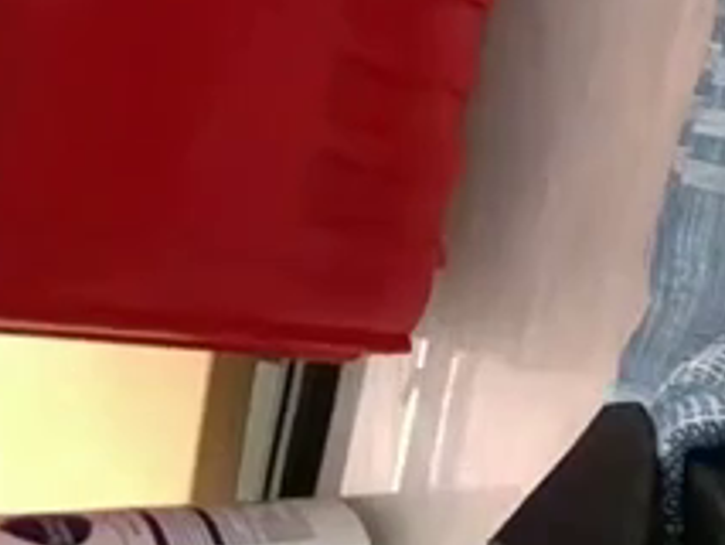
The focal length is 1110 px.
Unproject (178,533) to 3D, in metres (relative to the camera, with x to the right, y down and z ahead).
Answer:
(-0.066, 0.096, 0.425)

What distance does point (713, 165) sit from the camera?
0.321 m

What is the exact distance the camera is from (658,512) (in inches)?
3.21

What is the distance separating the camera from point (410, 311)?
405 mm

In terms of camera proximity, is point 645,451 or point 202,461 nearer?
point 645,451

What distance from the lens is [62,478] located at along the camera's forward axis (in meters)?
0.661

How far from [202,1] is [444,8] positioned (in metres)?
0.093

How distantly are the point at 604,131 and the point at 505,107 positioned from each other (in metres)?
0.054

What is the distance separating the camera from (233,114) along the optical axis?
349mm

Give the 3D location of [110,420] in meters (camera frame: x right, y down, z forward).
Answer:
(-0.130, 0.079, 0.616)

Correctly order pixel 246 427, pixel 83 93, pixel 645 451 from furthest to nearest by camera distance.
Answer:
pixel 246 427 → pixel 83 93 → pixel 645 451

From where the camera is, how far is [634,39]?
35.9 cm

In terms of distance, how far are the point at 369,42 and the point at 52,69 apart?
10.6 centimetres

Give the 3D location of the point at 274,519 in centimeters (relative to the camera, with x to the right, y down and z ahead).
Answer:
(-3.3, 9.8, 44.9)

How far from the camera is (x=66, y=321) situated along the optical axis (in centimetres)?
33.7

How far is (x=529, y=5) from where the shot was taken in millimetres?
406

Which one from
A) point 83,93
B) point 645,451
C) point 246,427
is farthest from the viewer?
point 246,427

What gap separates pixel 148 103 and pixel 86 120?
0.019 metres

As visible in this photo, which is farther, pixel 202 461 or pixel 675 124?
pixel 202 461

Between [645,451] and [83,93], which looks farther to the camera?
[83,93]

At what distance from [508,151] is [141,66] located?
0.462ft

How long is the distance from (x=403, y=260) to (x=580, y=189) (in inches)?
2.72

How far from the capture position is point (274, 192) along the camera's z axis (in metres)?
0.363
